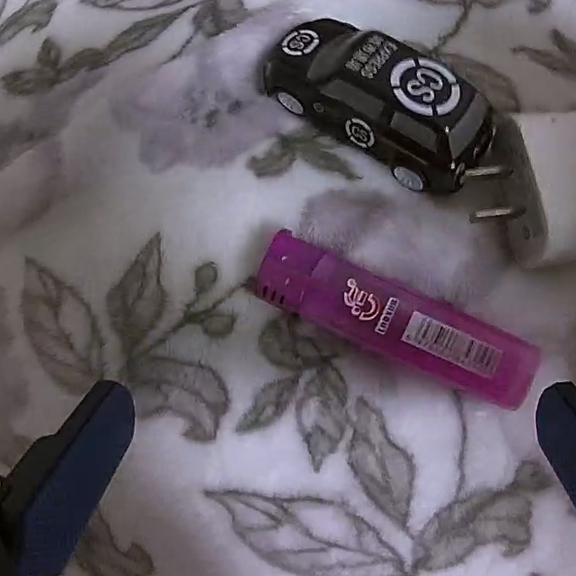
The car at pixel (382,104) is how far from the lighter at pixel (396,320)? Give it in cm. 5.7 centimetres.
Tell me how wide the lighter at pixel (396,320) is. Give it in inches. 0.8 inches.
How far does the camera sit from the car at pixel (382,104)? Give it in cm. 12.2 centimetres.
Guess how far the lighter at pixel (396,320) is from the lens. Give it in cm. 12.1 centimetres.
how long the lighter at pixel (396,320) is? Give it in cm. 8.0 centimetres.
